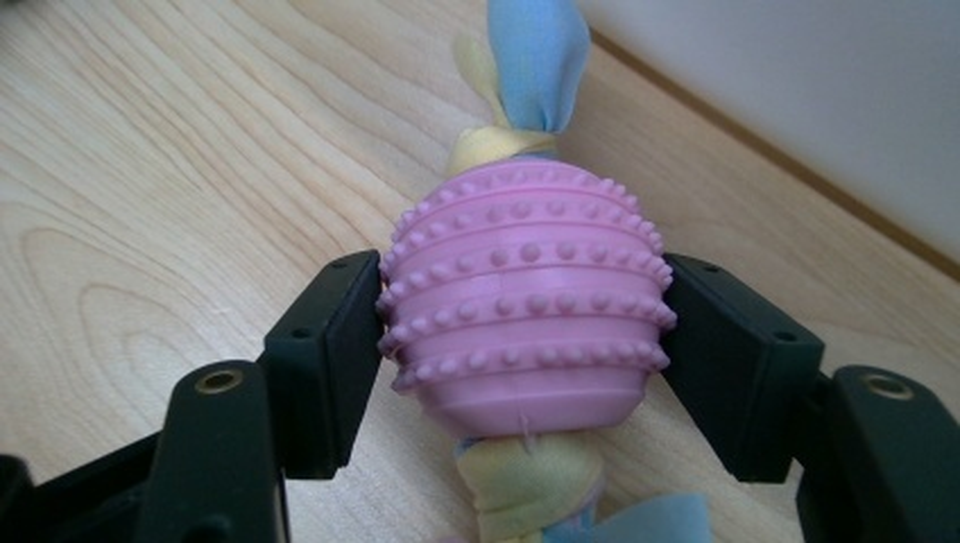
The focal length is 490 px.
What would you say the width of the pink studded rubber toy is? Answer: Roughly 2.1 inches
